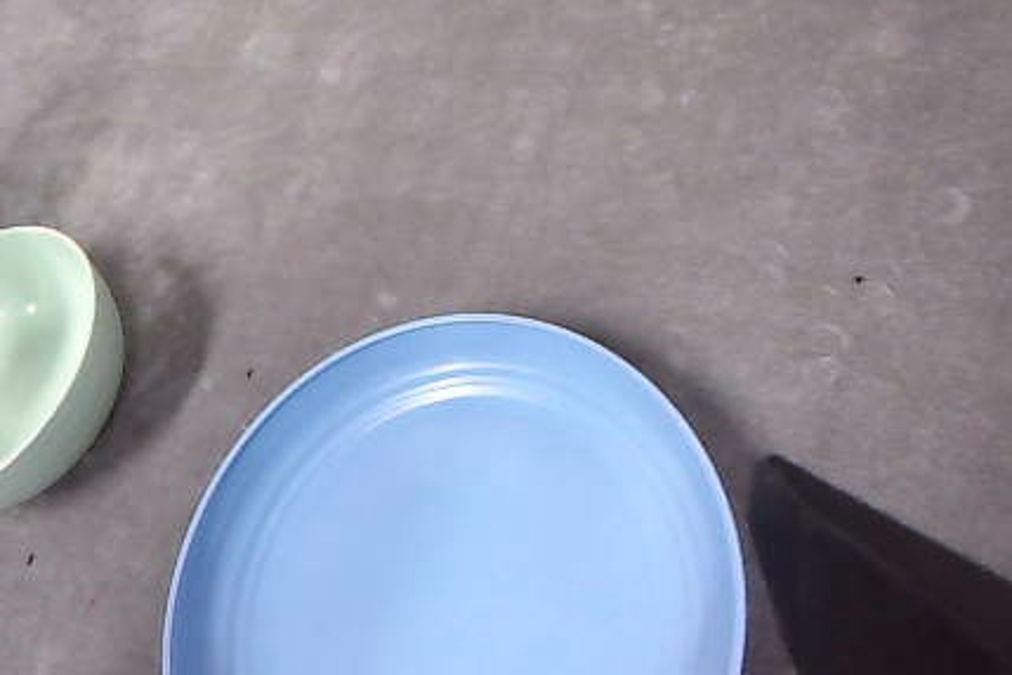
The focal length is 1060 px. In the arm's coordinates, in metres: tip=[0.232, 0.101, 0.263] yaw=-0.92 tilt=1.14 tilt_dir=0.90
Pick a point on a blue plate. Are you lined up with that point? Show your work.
Blue plate: at (458, 584)
Spot straight below the gripper: below the image
Error right in the image ≈ -0.082 m
Error up in the image ≈ 0.087 m
Image right, in the arm's axes = (cos(yaw), sin(yaw)) = (cos(-0.92), sin(-0.92)) = (0.606, -0.796)
Image up, in the arm's axes = (-sin(yaw), cos(yaw)) = (0.796, 0.606)
Move = error right × image right + error up × image up = -0.082 × (0.606, -0.796) + 0.087 × (0.796, 0.606) = (0.020, 0.118) m
New position = tip + move = (0.232, 0.101) + (0.020, 0.118) = (0.252, 0.219) m
Distance to move = √(0.020² + 0.118²) = 0.120 m
Lined up (within 0.02 m)? 0.120 ≥ 0.02, so no
